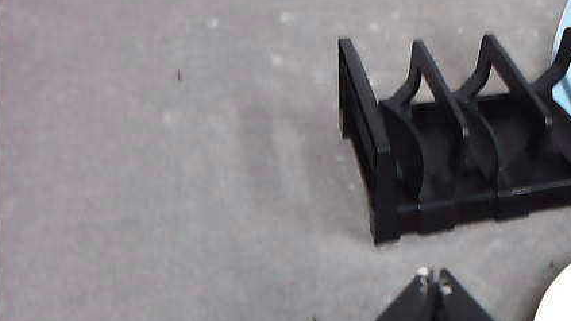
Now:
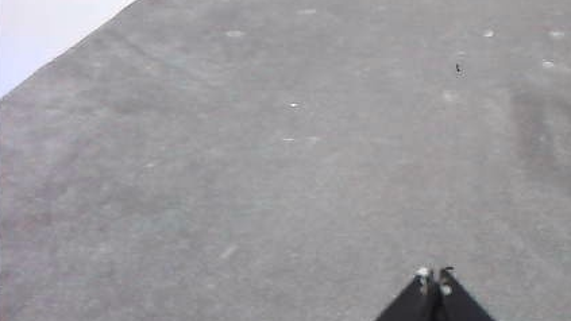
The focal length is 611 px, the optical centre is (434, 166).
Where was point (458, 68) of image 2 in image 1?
[179, 76]
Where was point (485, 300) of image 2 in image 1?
out of view
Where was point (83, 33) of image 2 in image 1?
out of view
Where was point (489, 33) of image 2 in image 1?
[213, 22]
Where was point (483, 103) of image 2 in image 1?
[208, 122]
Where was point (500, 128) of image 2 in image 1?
[225, 154]
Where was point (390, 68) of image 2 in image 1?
[100, 86]
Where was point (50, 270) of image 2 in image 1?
out of view
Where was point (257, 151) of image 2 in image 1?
out of view
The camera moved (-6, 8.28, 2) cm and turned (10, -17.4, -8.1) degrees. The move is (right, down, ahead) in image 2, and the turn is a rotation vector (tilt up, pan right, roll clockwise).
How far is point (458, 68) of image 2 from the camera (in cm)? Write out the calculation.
In image 1: (179, 76)
Lens distortion: small
With the camera's turn undone = (179, 76) rotated by (-10, 17.4, 8.1) degrees = (386, 167)
Parallax in y = 167 − 68 = 99 px
Pixels from centre = 167 − 166 = 1 px
Depth = (focal length × move down − pixels from centre × move ahead) ÷ parallax = (611 × 8.28 − 1 × 2) ÷ 99 = (5059.08 − 2) ÷ 99 = 5057.08 ÷ 99 = 51.1 cm
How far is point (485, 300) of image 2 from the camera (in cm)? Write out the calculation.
In image 1: out of view, so can't triangulate
Depth by eye ≈ 28.9 cm
